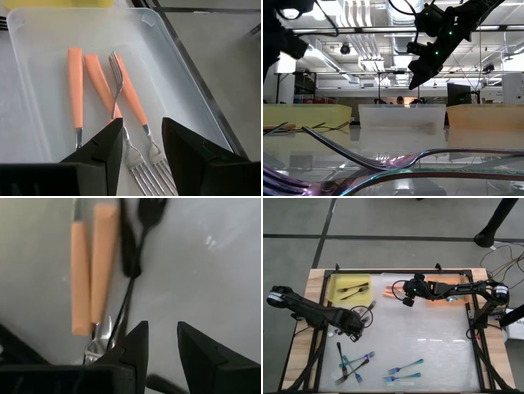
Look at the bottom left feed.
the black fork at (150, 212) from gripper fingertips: 10 centimeters.
